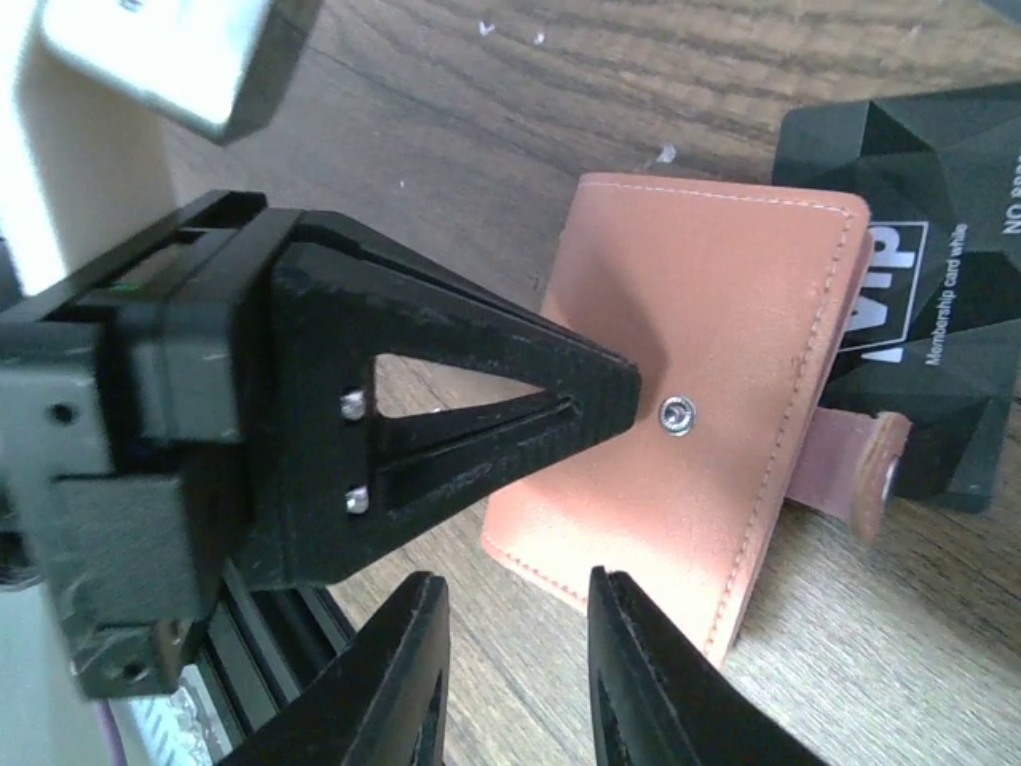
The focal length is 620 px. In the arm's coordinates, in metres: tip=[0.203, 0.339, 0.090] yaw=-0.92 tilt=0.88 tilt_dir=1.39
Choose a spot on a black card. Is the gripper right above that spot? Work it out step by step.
Black card: at (930, 350)
Where the gripper would land: (680, 571)
Error right in the image ≈ 0.051 m
Error up in the image ≈ 0.047 m
Image right, in the arm's axes = (cos(yaw), sin(yaw)) = (cos(-0.92), sin(-0.92)) = (0.606, -0.796)
Image up, in the arm's axes = (-sin(yaw), cos(yaw)) = (0.796, 0.606)
Move = error right × image right + error up × image up = 0.051 × (0.606, -0.796) + 0.047 × (0.796, 0.606) = (0.068, -0.012) m
Target = tip + move = (0.203, 0.339) + (0.068, -0.012) = (0.271, 0.327) m
Length of the move = √(0.068² + (-0.012)²) = 0.069 m
Lined up (within 0.02 m)? 0.069 ≥ 0.02, so no
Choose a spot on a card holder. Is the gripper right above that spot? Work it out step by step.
Card holder: at (721, 286)
Where the gripper would land: (680, 571)
Error right in the image ≈ 0.015 m
Error up in the image ≈ 0.063 m
Image right, in the arm's axes = (cos(yaw), sin(yaw)) = (cos(-0.92), sin(-0.92)) = (0.606, -0.796)
Image up, in the arm's axes = (-sin(yaw), cos(yaw)) = (0.796, 0.606)
Move = error right × image right + error up × image up = 0.015 × (0.606, -0.796) + 0.063 × (0.796, 0.606) = (0.059, 0.026) m
Target = tip + move = (0.203, 0.339) + (0.059, 0.026) = (0.262, 0.365) m
Length of the move = √(0.059² + 0.026²) = 0.064 m
Lined up (within 0.02 m)? 0.064 ≥ 0.02, so no
